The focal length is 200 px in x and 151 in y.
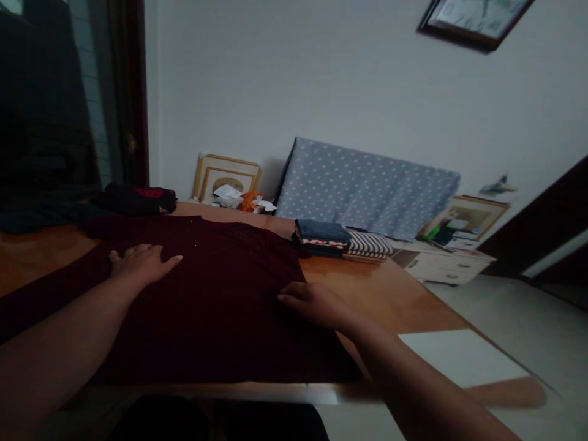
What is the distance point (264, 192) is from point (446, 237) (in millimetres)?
2034

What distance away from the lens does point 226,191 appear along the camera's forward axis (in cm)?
147.7

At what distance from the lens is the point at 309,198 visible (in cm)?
151.7

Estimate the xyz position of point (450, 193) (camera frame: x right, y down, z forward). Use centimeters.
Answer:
(118.3, -26.9, 173.2)

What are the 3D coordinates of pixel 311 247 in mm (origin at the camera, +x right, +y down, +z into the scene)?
(55, 119, 659)

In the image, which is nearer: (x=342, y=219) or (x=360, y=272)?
(x=360, y=272)

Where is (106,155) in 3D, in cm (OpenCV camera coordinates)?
(-117.8, -55.0, 108.5)

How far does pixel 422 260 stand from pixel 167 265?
6.799ft

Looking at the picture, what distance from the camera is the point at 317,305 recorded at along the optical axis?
0.312m

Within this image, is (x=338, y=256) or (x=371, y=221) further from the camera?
(x=371, y=221)

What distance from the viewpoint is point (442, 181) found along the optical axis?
1615mm

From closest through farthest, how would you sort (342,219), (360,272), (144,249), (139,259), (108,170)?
(139,259) → (144,249) → (360,272) → (108,170) → (342,219)

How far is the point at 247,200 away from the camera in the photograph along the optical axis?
1.414 metres

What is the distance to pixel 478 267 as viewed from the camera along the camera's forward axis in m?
2.262

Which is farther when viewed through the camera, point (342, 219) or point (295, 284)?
point (342, 219)

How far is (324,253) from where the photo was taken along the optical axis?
2.160 feet

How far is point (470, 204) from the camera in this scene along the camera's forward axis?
7.129ft

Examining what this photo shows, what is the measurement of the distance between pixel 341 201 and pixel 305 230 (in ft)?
3.449

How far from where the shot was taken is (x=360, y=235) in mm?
711

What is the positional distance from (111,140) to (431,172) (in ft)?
7.221

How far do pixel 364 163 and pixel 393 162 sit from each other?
18.9 cm

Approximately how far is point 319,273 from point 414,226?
5.408 ft

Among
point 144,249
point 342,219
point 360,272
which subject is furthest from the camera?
point 342,219
